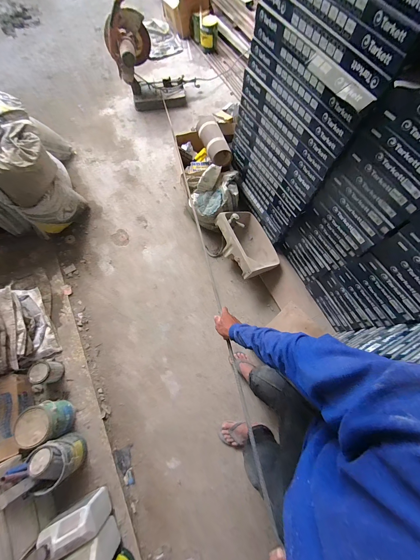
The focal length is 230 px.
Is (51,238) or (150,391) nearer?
(150,391)

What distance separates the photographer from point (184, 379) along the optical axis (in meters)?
1.333

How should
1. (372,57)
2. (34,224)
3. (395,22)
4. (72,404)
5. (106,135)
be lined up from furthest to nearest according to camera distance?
(106,135), (34,224), (72,404), (372,57), (395,22)

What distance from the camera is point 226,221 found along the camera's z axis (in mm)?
1382

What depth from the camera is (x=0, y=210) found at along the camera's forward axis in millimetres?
1428

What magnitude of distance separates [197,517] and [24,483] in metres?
0.799

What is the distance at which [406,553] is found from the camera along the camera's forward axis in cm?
15.5

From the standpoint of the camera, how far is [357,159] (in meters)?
0.832

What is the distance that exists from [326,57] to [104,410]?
5.852 feet

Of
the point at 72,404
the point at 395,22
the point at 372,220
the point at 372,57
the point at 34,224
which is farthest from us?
the point at 34,224

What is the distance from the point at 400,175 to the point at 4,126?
1.824 meters

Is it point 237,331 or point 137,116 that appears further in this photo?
point 137,116

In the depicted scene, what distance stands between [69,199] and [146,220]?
497mm

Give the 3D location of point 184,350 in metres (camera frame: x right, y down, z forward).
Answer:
(-0.155, 0.421, 1.393)

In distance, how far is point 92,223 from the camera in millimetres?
1675

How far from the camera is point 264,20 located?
886 mm

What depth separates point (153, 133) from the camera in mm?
2025

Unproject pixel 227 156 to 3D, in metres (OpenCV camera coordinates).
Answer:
(0.115, -0.804, 1.508)

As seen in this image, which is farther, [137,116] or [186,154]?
[137,116]

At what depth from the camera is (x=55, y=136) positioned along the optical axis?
5.776 ft

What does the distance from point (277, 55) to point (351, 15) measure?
0.311 metres

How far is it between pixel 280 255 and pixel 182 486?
54.94 inches

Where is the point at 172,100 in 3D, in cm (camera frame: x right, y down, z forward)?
(-33.3, -158.7, 205.7)
